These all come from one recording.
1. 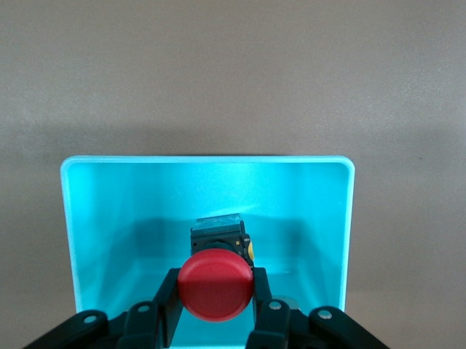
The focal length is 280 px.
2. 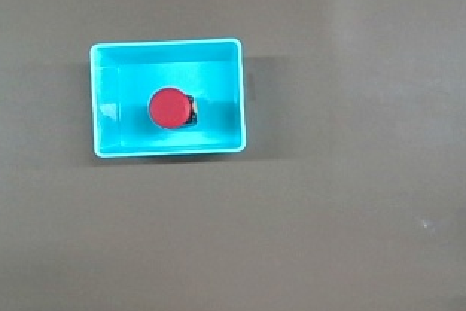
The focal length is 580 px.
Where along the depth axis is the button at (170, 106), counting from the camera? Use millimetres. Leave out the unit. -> 542
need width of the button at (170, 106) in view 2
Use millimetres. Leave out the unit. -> 42
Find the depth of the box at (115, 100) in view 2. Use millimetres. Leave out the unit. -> 612
